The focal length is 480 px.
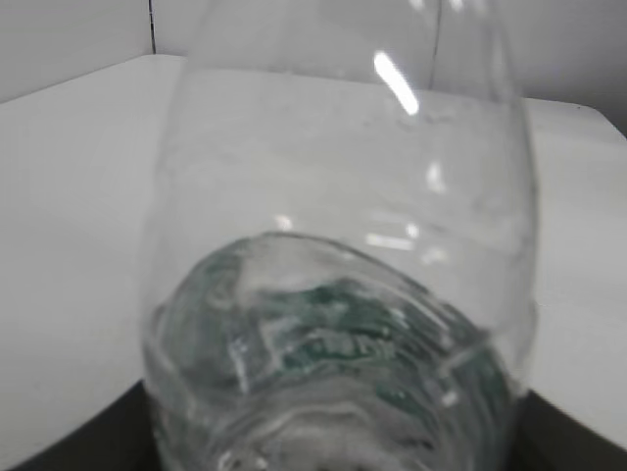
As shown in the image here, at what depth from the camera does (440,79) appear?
22.34 inches

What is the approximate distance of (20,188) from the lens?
32.4 centimetres

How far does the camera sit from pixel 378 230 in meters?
0.309

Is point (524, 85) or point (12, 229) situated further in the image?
point (524, 85)

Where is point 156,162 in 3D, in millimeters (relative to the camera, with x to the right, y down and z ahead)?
(-121, -44, 373)

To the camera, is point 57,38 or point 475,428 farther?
point 57,38

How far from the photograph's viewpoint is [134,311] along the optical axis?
0.228m

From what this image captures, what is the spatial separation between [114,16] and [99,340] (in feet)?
1.687

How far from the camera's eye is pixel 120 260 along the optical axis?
263 millimetres

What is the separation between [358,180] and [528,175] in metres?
0.147

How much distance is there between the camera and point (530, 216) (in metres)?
0.341

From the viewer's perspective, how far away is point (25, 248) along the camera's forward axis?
266mm

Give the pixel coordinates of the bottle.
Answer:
(343,293)

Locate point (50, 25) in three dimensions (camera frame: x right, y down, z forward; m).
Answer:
(-0.274, -0.202, 0.507)

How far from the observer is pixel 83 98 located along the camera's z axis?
49.4 centimetres

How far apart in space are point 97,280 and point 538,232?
0.888 ft

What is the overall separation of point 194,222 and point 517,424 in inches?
9.80

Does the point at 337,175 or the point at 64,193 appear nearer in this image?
the point at 64,193
